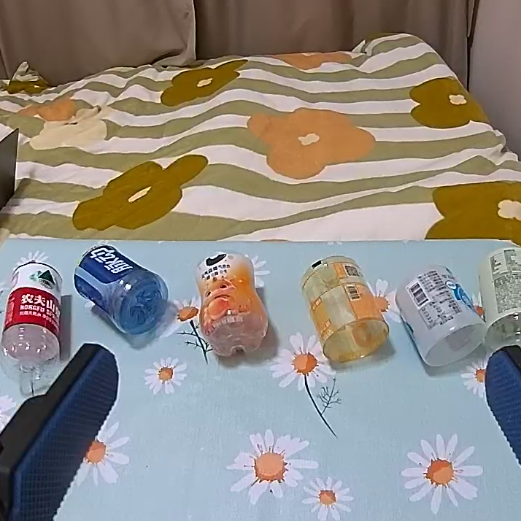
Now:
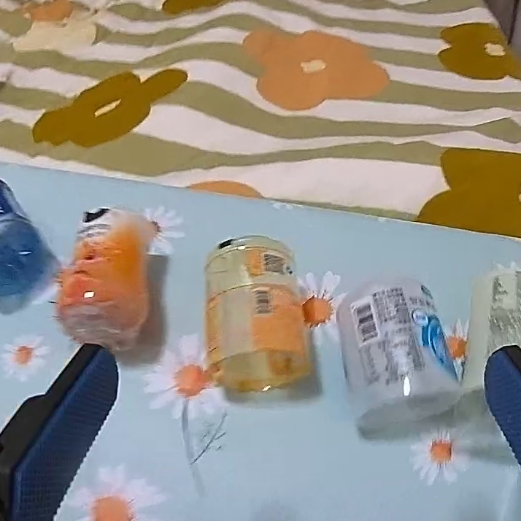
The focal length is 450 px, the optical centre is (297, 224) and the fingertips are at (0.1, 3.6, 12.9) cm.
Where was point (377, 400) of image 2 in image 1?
[436, 339]
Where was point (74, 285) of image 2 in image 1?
[217, 306]
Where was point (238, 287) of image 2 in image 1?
[334, 286]
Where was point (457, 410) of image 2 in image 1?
[485, 346]
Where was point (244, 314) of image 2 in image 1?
[343, 302]
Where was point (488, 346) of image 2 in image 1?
[496, 298]
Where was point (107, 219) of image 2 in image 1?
[226, 261]
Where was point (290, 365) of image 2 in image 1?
[370, 339]
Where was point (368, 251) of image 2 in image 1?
[402, 261]
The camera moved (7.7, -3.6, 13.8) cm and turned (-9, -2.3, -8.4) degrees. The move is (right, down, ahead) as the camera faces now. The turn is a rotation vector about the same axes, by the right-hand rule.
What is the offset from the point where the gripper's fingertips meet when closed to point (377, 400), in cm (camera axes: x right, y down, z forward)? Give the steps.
Same point in image 1: (436, 339)
Lens distortion: noticeable, but triangulation still works here
With the camera's turn undone = (436, 339) rotated by (9, 2.3, 8.4) degrees = (438, 287)
Parallax in y = 287 - 400 = -113 px
Pixels from centre = 287 - 224 = 63 px
Depth = (focal length × move down - pixels from centre × move ahead) / parallax = (450 × (-3.6) - 63 × 13.8) / (-113) = (-1620 - 869.4) / (-113) = -2489.4 / (-113) = 22.0 cm
Right of the camera ≈ 4.2 cm
Down from the camera ≈ 9.2 cm
Offset = (right, down, depth) - fingertips = (4.2, 9.2, 22.0) - (0.1, 3.6, 12.9) = (4.1, 5.6, 9.1) cm
If I closed now, would that point be between the fingertips? no
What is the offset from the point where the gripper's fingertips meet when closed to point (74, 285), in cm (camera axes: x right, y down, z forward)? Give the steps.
Same point in image 1: (217, 306)
Lens distortion: too large to triangulate
Depth ≈ 24.6 cm
Right of the camera ≈ -13.5 cm
Down from the camera ≈ 3.7 cm
Offset = (right, down, depth) - fingertips = (-13.5, 3.7, 24.6) - (0.1, 3.6, 12.9) = (-13.6, 0.1, 11.7) cm
If I closed now, would that point be between the fingertips? no
